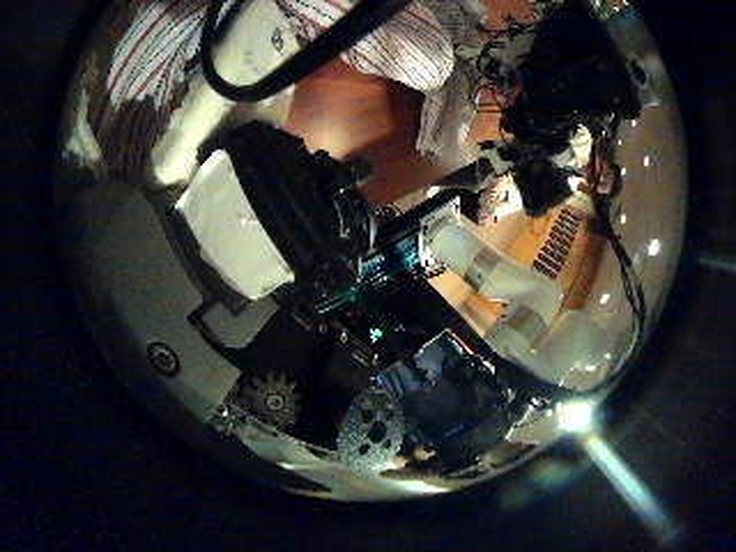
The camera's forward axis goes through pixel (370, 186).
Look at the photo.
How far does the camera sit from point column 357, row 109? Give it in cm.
The depth is 16.6 cm.

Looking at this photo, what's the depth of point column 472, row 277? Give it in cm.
The camera is 28.3 cm from point column 472, row 277.

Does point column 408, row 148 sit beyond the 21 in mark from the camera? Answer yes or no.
No.

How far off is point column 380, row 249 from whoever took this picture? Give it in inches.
Maybe 13.4 in.

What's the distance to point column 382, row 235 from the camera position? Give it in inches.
It's roughly 13.6 in from the lens.

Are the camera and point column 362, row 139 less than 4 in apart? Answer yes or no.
No.

